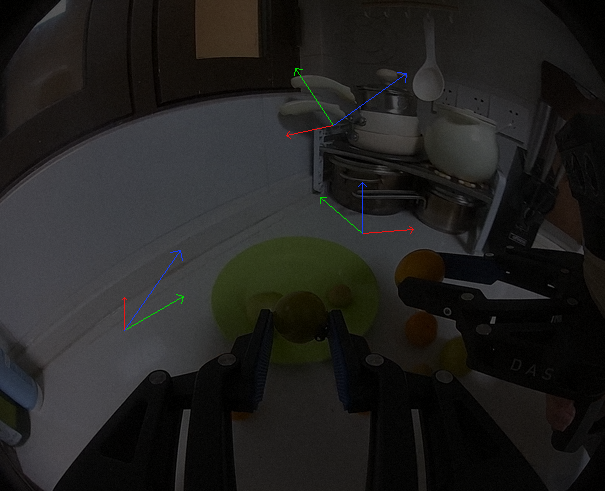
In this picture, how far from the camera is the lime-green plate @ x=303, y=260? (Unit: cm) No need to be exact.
36 centimetres
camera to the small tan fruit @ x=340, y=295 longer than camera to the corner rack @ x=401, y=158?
nope
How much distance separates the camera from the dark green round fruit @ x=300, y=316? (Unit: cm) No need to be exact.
11 centimetres
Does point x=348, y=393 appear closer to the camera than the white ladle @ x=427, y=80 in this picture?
yep
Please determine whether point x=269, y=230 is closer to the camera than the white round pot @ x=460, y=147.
nope
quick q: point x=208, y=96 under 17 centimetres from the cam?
nope
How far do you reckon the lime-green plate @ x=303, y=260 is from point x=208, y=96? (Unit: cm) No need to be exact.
35 centimetres
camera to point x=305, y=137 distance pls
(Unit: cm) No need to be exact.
50 centimetres
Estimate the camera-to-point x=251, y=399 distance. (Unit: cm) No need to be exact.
6 centimetres
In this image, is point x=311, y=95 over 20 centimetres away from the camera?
yep
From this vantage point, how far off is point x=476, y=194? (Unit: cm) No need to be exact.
32 centimetres
